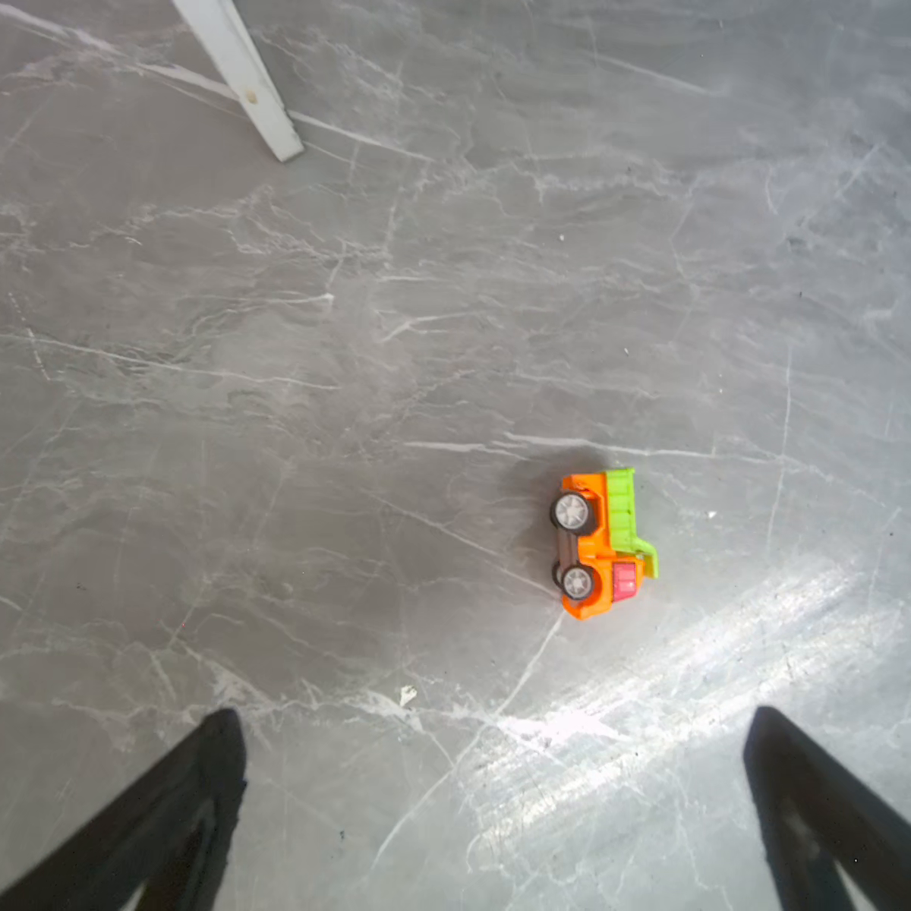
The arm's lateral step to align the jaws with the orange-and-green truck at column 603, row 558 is 4 centimetres right.
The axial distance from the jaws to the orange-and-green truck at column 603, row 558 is 8 centimetres.
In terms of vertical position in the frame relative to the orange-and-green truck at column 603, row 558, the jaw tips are further down.
